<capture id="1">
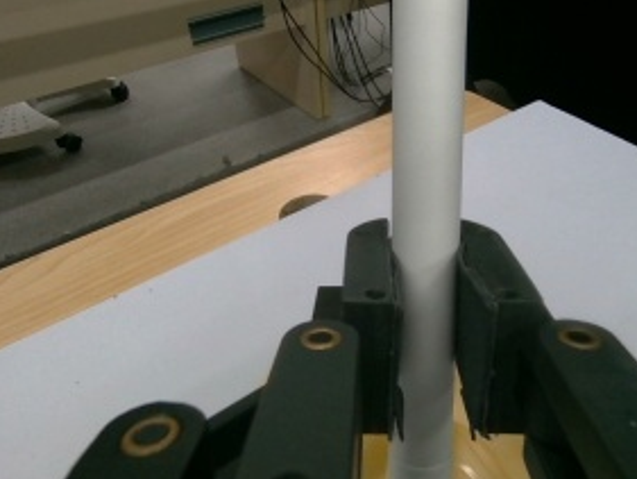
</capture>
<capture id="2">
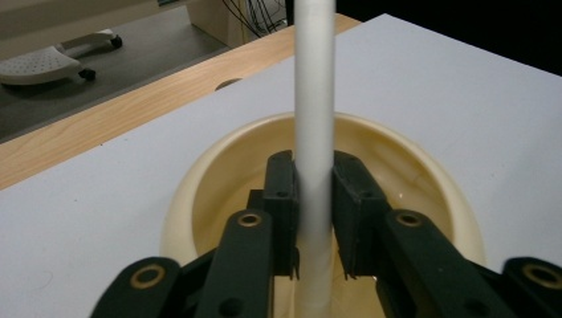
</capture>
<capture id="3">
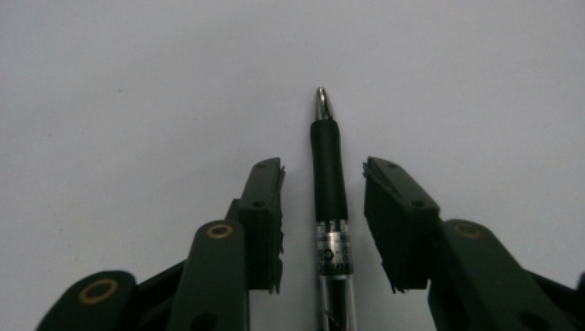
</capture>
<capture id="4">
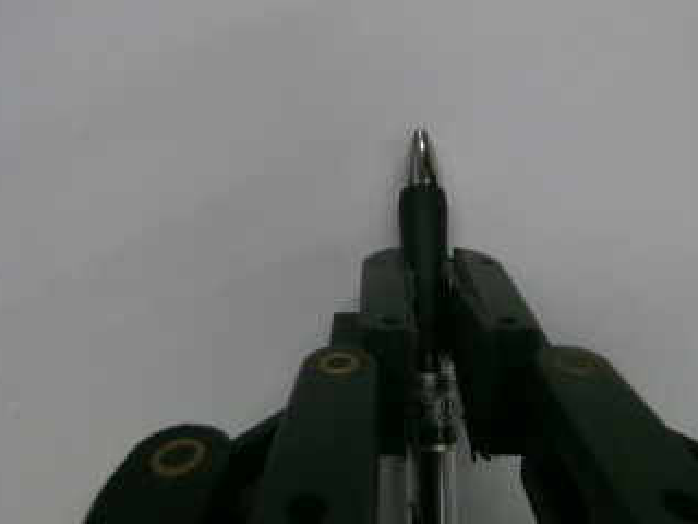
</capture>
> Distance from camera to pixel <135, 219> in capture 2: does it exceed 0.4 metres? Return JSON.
{"result": false}
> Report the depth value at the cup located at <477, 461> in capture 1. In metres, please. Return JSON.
{"result_m": 0.21}
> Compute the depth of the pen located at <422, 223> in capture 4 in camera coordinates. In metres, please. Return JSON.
{"result_m": 0.09}
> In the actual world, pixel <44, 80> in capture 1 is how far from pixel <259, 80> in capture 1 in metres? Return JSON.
{"result_m": 0.89}
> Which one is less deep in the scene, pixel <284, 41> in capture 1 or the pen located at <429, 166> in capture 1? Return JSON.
{"result": "pen located at <429, 166> in capture 1"}
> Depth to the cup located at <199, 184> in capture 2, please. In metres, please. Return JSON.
{"result_m": 0.09}
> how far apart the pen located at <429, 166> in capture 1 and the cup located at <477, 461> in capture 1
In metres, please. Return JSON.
{"result_m": 0.17}
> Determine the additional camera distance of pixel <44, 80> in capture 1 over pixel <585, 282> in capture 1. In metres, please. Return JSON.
{"result_m": 0.95}
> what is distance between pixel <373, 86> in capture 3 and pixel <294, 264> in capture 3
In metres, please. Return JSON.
{"result_m": 0.08}
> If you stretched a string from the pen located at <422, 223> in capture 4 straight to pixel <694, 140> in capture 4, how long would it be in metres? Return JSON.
{"result_m": 0.09}
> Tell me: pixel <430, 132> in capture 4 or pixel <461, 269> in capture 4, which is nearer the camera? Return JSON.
{"result": "pixel <461, 269> in capture 4"}
